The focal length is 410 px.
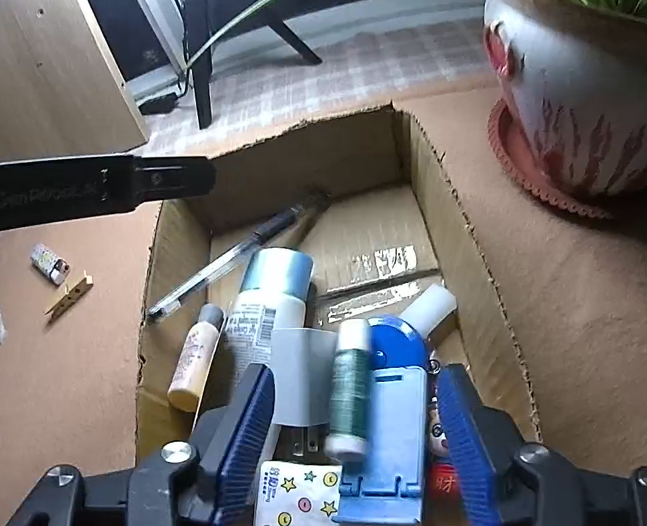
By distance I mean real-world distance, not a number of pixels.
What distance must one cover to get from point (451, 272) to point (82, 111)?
0.442 meters

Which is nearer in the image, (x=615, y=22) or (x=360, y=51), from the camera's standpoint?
(x=615, y=22)

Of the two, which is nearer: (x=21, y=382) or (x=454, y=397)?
(x=454, y=397)

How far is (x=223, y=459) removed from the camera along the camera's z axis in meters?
0.077

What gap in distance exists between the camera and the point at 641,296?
0.196 m

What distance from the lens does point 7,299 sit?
0.371 meters

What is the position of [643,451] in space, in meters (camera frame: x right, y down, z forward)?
(0.168, 0.101, 0.152)

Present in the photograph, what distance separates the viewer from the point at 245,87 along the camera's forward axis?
44.4 cm

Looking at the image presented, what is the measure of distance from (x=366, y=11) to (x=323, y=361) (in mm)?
454

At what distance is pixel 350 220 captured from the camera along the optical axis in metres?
0.280

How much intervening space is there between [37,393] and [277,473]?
0.260 metres

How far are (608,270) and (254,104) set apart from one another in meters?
0.370

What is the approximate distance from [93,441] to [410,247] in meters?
0.265

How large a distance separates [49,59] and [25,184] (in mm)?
405

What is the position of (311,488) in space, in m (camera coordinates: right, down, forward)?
(-0.007, 0.100, 0.165)

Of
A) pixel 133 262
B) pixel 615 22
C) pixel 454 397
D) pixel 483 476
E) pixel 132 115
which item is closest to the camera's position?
pixel 483 476

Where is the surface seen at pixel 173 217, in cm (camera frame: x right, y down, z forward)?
(-10.1, -3.0, 26.2)

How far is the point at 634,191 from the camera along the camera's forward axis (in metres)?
0.218

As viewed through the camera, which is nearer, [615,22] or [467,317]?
[615,22]

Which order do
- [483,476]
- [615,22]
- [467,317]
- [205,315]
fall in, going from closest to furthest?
[483,476] → [615,22] → [467,317] → [205,315]

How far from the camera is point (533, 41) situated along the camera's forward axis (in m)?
0.159

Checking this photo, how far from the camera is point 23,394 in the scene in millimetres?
291

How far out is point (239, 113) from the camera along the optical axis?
0.414m
